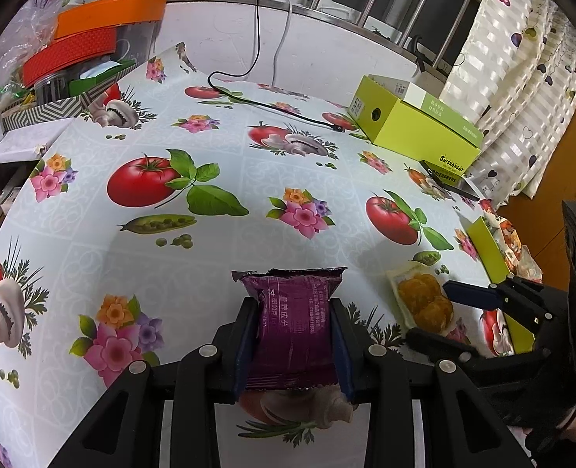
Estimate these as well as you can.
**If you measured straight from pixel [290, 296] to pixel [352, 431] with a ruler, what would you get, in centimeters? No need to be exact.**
~9 cm.

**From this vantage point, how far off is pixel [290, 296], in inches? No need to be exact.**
~4 in.

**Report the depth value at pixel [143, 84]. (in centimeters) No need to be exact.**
~25 cm.

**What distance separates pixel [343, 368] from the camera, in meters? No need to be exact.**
~0.07 m.

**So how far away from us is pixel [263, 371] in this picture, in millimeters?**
~95 mm.

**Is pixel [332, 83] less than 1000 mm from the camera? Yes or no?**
Yes.

